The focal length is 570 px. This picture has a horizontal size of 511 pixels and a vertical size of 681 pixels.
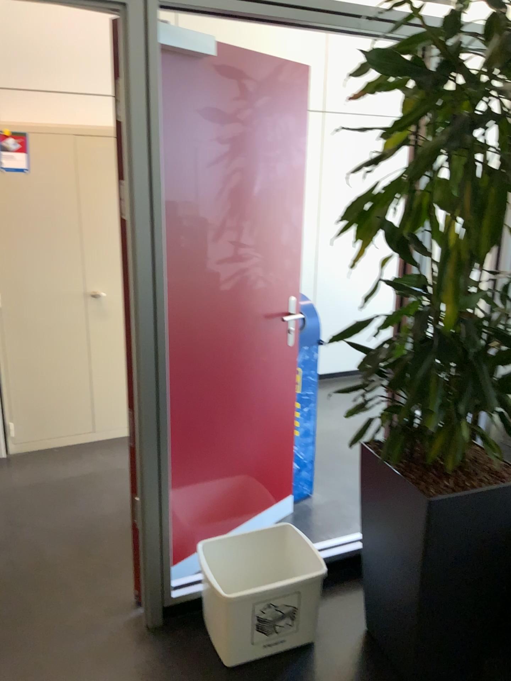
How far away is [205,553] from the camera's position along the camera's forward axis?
212 cm

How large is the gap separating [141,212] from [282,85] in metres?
0.93

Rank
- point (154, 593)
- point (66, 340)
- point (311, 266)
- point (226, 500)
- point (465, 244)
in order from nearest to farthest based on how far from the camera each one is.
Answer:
point (465, 244)
point (154, 593)
point (226, 500)
point (66, 340)
point (311, 266)

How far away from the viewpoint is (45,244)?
10.7 ft

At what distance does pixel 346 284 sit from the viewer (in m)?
4.67

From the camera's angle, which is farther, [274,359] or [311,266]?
[311,266]

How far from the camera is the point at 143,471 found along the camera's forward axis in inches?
81.0

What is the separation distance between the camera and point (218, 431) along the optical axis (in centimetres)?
238

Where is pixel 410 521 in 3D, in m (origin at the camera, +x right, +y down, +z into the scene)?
(0.48, 0.58, 1.76)

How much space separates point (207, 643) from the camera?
2.07 m

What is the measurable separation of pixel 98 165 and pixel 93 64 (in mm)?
787

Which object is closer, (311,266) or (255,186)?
(255,186)

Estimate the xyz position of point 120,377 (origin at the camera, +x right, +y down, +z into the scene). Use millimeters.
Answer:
(-864, 287, 3648)

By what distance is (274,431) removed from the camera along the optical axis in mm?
2670

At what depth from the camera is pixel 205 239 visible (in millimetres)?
2127

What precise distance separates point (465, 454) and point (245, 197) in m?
1.25

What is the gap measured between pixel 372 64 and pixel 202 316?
1.09 meters

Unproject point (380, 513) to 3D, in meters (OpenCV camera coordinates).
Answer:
(0.43, 0.62, 1.94)

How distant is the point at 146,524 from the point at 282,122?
1663 millimetres

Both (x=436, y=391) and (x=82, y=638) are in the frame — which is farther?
(x=82, y=638)

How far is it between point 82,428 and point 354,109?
303cm

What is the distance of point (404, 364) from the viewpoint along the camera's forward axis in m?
1.58

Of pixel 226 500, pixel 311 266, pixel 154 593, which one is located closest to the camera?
pixel 154 593
